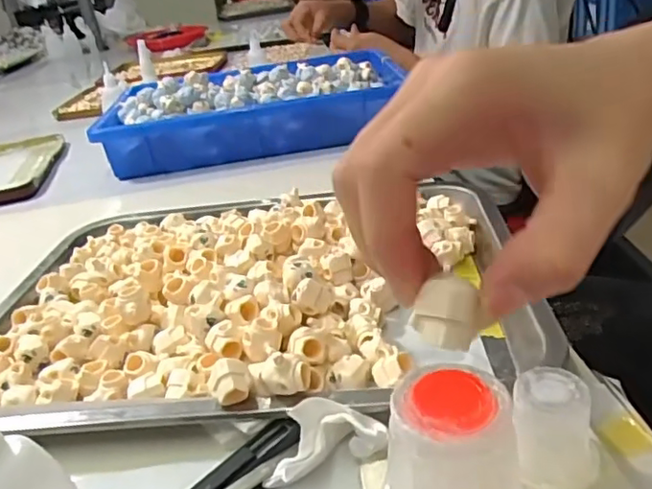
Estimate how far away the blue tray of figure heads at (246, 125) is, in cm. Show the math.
Endpoints: (87, 138), (399, 88)
Actual size ≈ 40.3 cm
Size in pixels = √((399 - 87)² + (138 - 88)²) = 316 px
Focal length ≈ 580 px
Distance = focal length × actual size / size in pixels = 580 × 40.3 / 316 = 74.0 cm
